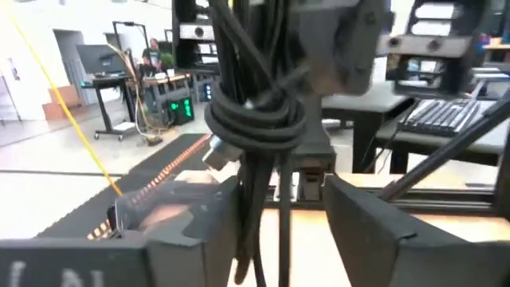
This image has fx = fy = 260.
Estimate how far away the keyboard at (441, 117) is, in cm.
75.8
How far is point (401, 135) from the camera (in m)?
0.765
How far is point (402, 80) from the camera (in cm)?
15.7
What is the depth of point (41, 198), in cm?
247.1
